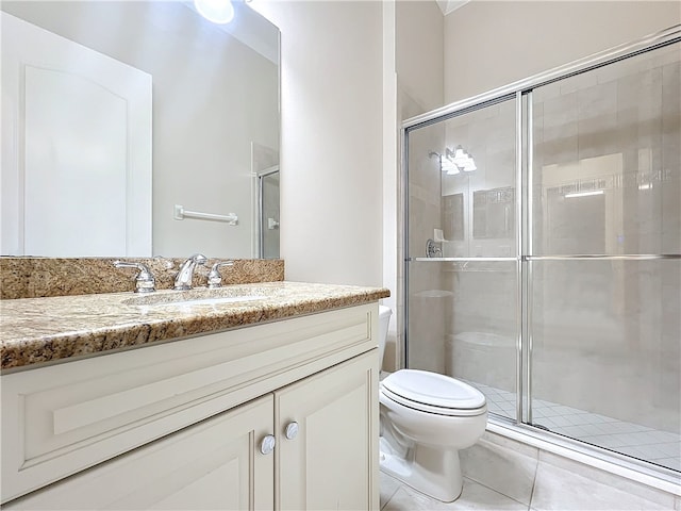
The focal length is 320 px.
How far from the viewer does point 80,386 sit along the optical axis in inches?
16.0

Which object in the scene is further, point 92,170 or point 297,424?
point 92,170

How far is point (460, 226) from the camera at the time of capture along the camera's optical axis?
219 cm

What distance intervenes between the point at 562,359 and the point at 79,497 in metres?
2.28

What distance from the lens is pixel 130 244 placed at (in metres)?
0.97

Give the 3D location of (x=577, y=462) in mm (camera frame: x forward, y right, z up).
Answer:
(1338, 976, -853)

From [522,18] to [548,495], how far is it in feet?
8.57

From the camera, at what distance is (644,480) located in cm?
120

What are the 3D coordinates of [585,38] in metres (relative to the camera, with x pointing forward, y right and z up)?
(1.88, 1.42, 1.26)

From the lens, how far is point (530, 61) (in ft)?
6.82

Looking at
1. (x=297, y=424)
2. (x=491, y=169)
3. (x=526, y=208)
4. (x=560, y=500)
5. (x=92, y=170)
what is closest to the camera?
(x=297, y=424)

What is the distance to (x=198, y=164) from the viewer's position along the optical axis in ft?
3.80

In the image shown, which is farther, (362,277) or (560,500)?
(362,277)

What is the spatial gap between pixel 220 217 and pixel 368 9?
152 centimetres

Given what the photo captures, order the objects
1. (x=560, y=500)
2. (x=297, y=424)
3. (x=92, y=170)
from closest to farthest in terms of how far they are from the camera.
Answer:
(x=297, y=424) < (x=92, y=170) < (x=560, y=500)

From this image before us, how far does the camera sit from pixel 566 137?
76.9 inches

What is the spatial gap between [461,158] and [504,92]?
0.57 m

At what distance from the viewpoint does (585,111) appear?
189 cm

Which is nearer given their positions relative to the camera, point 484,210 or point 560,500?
point 560,500

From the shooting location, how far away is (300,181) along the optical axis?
148cm

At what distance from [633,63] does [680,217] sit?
33.4 inches

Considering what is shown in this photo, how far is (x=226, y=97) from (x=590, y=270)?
82.7 inches

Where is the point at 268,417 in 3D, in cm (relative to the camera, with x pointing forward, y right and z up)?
(64, -14, -32)
